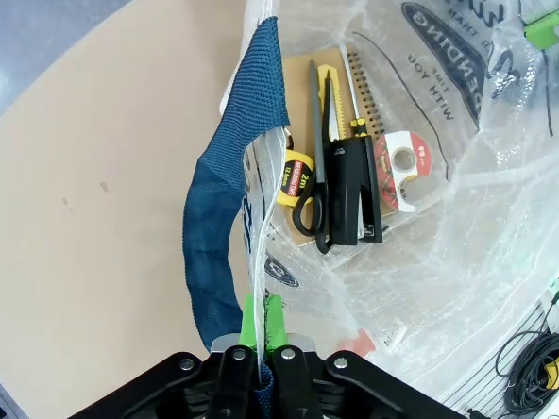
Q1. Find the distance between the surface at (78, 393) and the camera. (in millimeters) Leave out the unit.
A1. 378

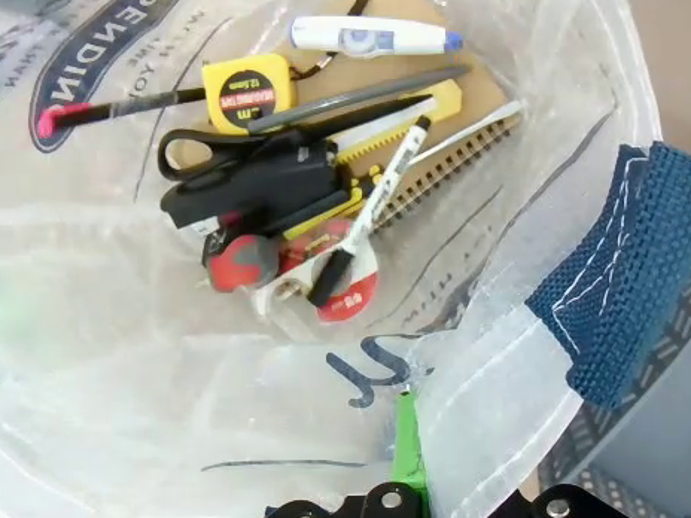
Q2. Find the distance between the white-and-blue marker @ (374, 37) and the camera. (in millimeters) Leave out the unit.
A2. 301

